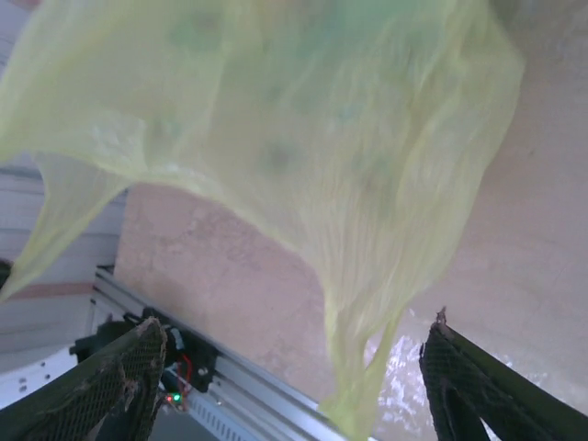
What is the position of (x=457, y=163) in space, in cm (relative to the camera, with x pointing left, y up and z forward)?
(-15.4, 5.0, 33.3)

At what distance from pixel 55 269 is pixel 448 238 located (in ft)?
2.445

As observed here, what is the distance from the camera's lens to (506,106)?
1.074 ft

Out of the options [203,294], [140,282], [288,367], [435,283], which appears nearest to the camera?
[435,283]

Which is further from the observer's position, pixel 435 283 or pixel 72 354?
pixel 72 354

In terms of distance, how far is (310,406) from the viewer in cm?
43.1

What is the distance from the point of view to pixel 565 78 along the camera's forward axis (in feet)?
1.002

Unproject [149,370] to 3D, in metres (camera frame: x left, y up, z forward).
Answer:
(0.035, -0.037, 0.087)

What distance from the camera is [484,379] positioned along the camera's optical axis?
0.066 m

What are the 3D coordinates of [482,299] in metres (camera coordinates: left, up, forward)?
(-0.175, -0.074, 0.330)

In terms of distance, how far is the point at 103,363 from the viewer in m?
0.072

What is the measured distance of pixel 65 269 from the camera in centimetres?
74.7

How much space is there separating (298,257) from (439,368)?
382 mm

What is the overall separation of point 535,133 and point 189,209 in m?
0.485

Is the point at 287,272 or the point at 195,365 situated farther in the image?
the point at 195,365

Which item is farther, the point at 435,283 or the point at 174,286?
the point at 174,286

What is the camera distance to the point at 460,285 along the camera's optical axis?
0.342 metres

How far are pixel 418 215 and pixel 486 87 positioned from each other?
131 mm

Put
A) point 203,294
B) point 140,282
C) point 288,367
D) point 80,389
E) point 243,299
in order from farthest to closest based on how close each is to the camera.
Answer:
point 140,282
point 203,294
point 243,299
point 288,367
point 80,389

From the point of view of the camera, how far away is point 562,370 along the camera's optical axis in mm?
291

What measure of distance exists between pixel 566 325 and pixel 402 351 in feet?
0.471

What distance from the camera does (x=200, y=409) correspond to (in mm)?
548

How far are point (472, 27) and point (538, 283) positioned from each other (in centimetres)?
23.6
